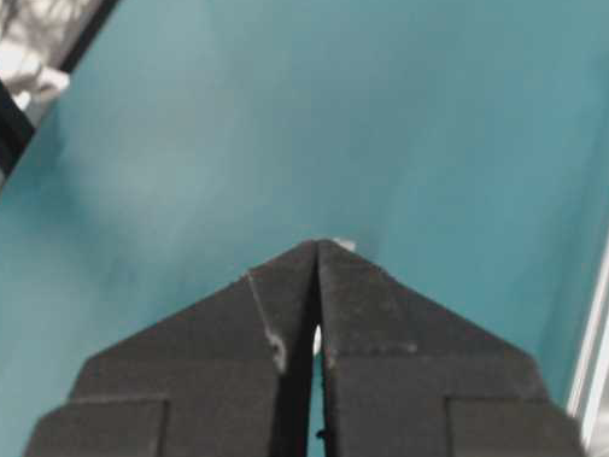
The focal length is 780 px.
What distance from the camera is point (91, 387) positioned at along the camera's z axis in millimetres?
81

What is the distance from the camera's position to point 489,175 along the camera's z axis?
279mm

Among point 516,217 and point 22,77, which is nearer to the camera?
point 516,217

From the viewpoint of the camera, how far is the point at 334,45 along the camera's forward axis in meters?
0.302

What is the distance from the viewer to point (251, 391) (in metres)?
0.080

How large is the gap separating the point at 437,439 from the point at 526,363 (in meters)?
0.017

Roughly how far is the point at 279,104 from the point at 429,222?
0.072 m

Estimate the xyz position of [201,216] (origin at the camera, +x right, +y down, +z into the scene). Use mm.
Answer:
(-36, -4, 276)

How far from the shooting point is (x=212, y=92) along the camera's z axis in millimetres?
295

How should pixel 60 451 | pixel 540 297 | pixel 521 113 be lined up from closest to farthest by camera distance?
1. pixel 60 451
2. pixel 540 297
3. pixel 521 113

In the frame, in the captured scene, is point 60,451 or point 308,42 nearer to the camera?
point 60,451

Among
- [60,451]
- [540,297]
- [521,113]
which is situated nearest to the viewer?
[60,451]

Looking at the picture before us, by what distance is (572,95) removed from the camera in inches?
11.43

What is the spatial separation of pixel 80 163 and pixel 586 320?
0.604 ft

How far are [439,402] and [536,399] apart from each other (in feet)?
0.033

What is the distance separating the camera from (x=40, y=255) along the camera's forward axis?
27.2cm

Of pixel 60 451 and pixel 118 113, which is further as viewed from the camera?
pixel 118 113

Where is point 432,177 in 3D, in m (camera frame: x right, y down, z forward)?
(0.046, -0.018, 0.279)

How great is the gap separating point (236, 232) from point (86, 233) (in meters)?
0.052

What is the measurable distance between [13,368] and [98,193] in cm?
6.6

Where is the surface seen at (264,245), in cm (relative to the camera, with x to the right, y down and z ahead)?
(-1.4, 0.6, 27.1)

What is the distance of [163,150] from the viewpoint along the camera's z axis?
286 mm

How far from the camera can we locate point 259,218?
0.902 feet
